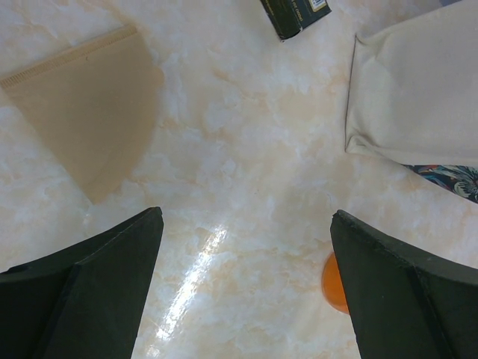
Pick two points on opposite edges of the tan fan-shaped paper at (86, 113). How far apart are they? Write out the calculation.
True size ≈ 11.4 cm
Endpoints: (45, 144), (153, 63)
Size in pixels = √((153 − 45)² + (144 − 63)²) = 135 px
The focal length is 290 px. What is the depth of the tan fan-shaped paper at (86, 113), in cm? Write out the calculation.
Distance from the camera = focal length × true size / size in pixels = 290 × 11.4 / 135 = 24.5 cm
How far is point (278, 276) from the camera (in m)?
0.341
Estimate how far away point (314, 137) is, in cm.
34.8
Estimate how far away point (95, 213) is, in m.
0.255
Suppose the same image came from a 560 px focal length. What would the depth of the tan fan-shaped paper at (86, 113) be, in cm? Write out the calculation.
Distance from the camera = focal length × true size / size in pixels = 560 × 11.4 / 135 = 47.3 cm
